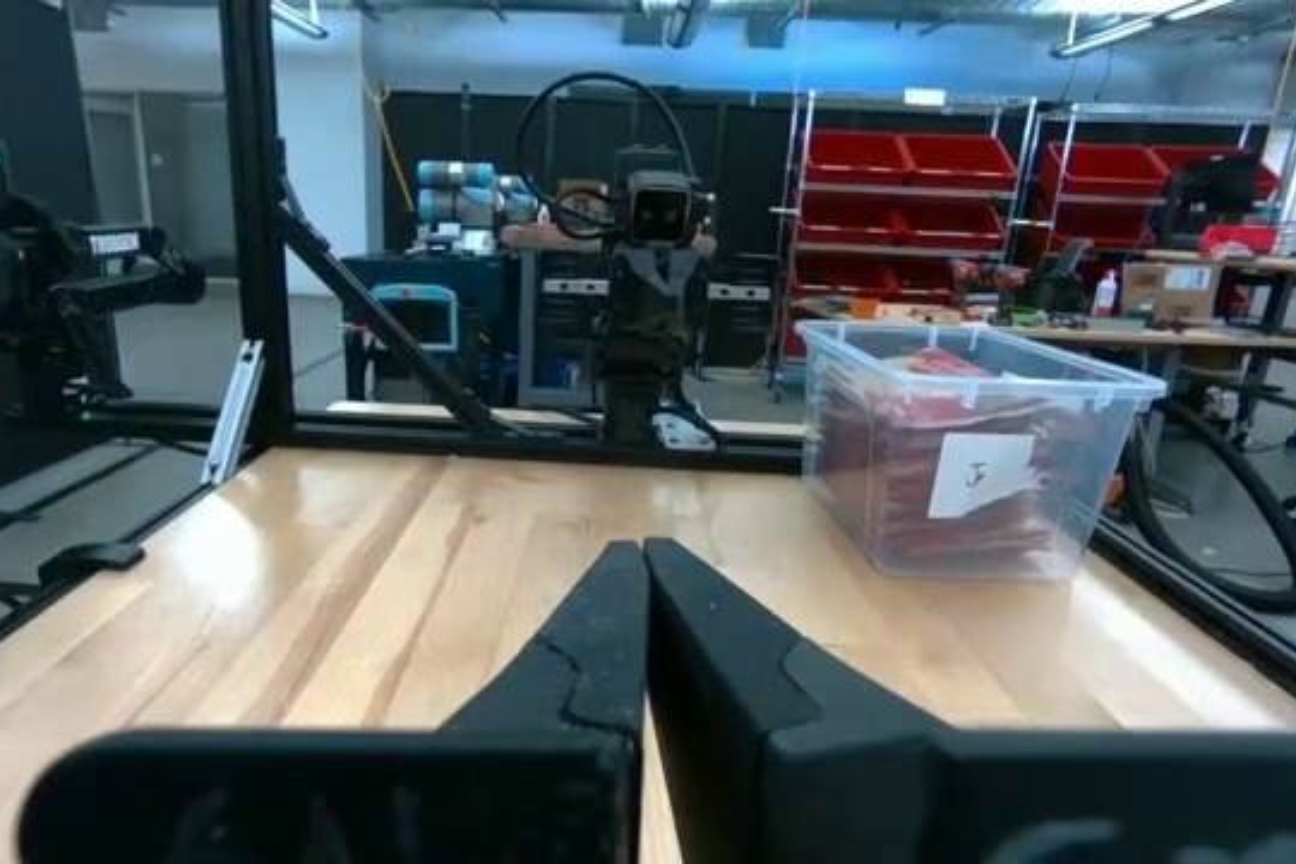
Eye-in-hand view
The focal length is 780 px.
Q: distance between the basket located at [1071, 433] and the bags located at [913, 462] (metres)? Format: JSON
Answer:
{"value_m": 0.10}
The basket located at [1071, 433] — how wide is it in reality (metres)? Format: JSON
Answer:
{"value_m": 0.24}
